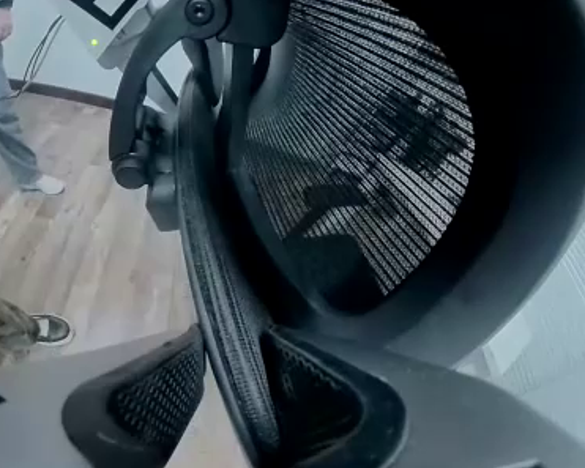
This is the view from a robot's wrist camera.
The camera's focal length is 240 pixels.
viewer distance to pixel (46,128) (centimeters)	93.5
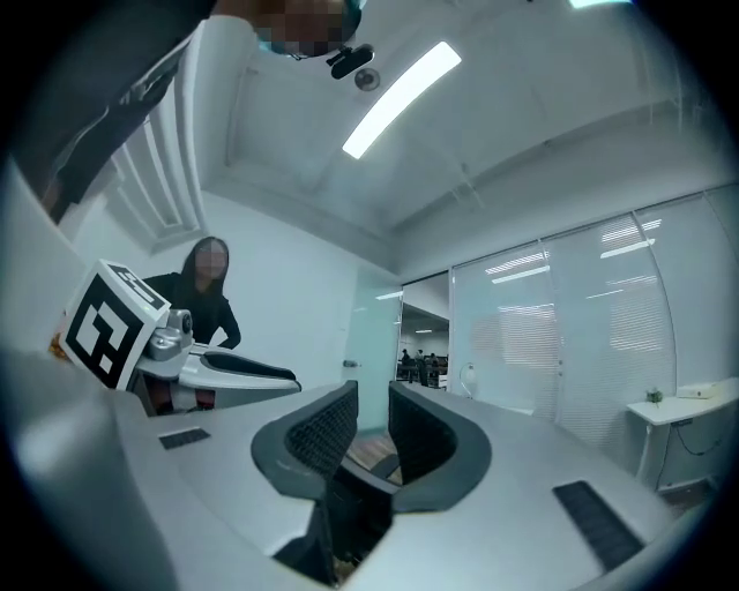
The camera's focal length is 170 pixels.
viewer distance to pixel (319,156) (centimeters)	165.8
